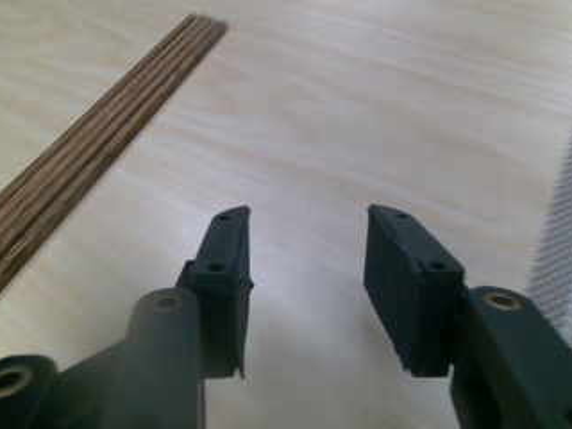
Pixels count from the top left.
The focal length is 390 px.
From where the picture was taken, the surface at (15,79) is about 21.0 cm away.
Relative to the camera, the surface at (170,186) sits at a depth of 15.8 cm.
Ranking the surface at (497,360) and the surface at (320,220) by depth, the farther comes out as the surface at (320,220).
In the comparison between the surface at (319,118) and the surface at (437,329), the closer to the camera is the surface at (437,329).
The surface at (376,185) sits 14.7 cm from the camera.
